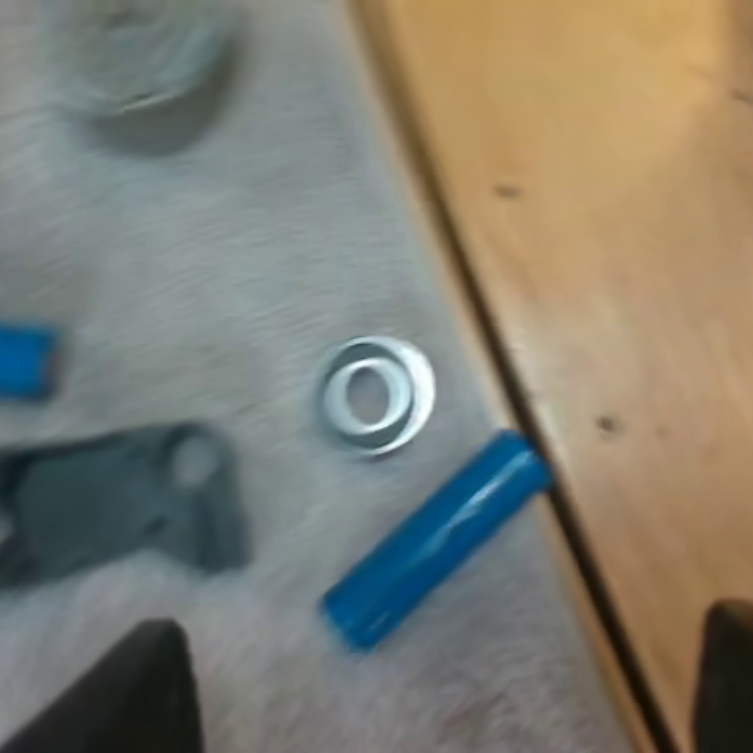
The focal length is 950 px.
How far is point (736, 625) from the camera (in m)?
0.087
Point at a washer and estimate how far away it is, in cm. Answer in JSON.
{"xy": [375, 394], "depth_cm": 24.5}
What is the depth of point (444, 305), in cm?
24.9
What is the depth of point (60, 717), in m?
0.076
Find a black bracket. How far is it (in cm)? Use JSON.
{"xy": [47, 509], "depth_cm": 23.8}
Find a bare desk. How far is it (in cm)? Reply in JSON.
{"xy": [689, 314], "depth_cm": 24.6}
